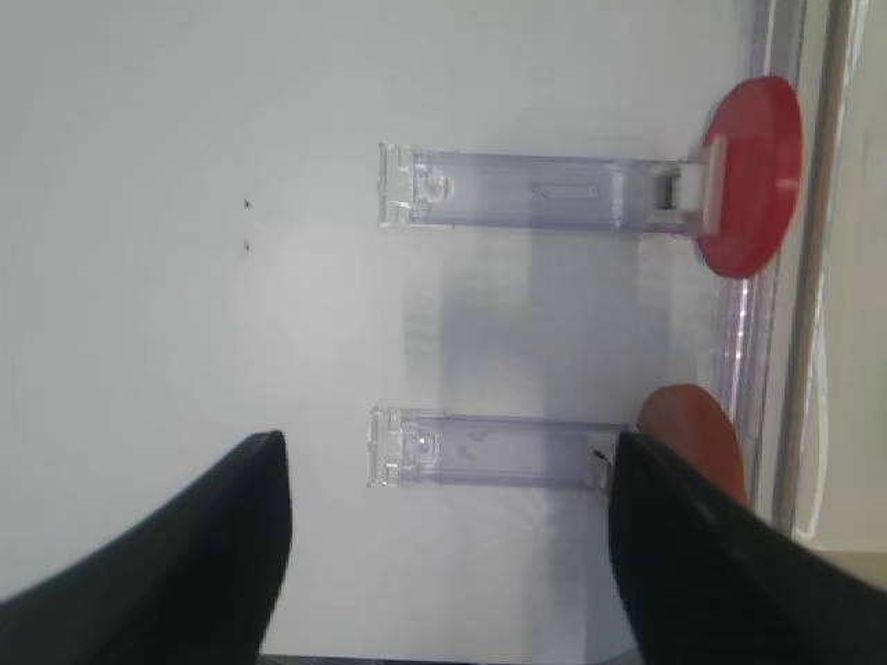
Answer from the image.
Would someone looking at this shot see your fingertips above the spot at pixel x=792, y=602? Yes.
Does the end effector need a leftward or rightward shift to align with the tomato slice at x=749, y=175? Right!
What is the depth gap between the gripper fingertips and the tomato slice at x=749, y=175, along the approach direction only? 156 millimetres or so.
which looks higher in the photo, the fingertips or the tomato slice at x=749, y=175 In the photo, the tomato slice at x=749, y=175 appears higher than the fingertips.
